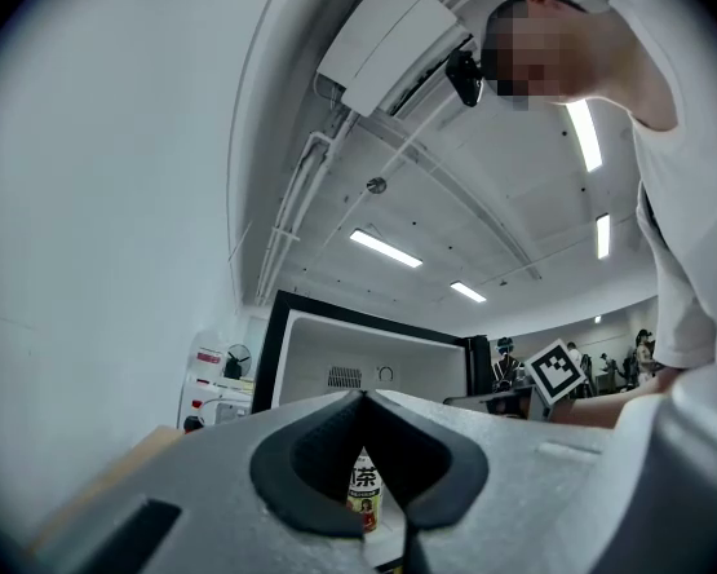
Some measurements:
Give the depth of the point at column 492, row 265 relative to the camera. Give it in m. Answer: The point at column 492, row 265 is at a depth of 3.87 meters.
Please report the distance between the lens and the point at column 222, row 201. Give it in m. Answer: From where the picture was taken, the point at column 222, row 201 is about 1.11 meters away.
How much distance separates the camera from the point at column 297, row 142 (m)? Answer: The image puts the point at column 297, row 142 at a depth of 2.02 meters.
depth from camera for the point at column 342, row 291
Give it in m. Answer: The point at column 342, row 291 sits 5.86 meters from the camera.
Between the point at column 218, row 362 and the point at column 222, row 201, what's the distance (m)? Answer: The point at column 218, row 362 and the point at column 222, row 201 are 1.27 meters apart.
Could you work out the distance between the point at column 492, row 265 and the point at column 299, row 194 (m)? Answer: The 3D distance between the point at column 492, row 265 and the point at column 299, row 194 comes to 4.16 meters.
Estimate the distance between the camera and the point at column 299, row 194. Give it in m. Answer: The image puts the point at column 299, row 194 at a depth of 1.90 meters.
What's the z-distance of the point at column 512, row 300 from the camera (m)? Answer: The image puts the point at column 512, row 300 at a depth of 4.50 meters.
